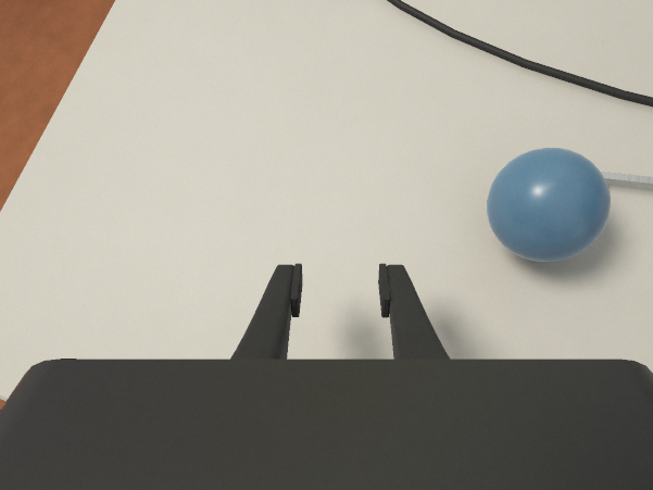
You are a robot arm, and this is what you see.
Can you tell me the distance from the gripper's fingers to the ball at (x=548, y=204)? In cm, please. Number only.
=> 6.9
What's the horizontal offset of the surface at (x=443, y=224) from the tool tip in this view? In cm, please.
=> 4.2 right
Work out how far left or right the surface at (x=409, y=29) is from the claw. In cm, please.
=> 3.2 right
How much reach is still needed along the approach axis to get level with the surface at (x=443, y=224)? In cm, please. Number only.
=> 4.0
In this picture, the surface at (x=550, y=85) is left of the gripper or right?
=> right
